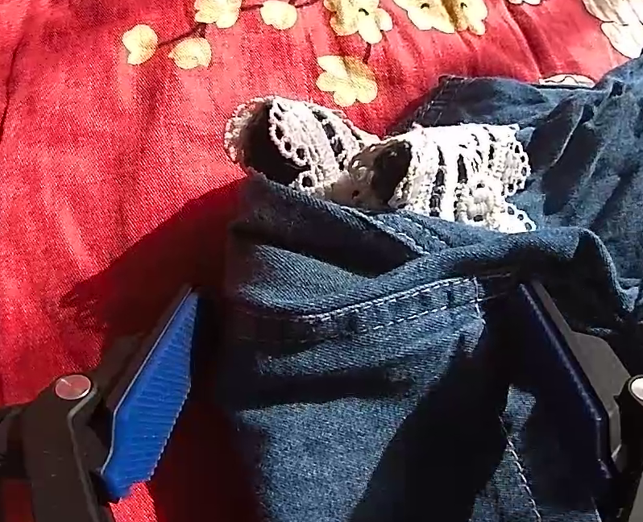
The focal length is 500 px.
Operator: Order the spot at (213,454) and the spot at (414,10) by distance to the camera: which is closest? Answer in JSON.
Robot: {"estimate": "spot at (213,454)"}
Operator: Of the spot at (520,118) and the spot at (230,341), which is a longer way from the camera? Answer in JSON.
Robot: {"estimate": "spot at (520,118)"}
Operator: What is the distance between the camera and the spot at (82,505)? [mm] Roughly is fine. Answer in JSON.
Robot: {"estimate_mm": 57}
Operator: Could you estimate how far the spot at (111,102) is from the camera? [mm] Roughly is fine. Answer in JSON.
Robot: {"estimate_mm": 148}
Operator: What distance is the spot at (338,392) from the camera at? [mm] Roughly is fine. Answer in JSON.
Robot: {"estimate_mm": 101}
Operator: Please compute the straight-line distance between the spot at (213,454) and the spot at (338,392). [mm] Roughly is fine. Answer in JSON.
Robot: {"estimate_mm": 46}
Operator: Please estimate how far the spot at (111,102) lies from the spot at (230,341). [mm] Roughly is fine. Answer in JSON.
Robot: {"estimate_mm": 94}
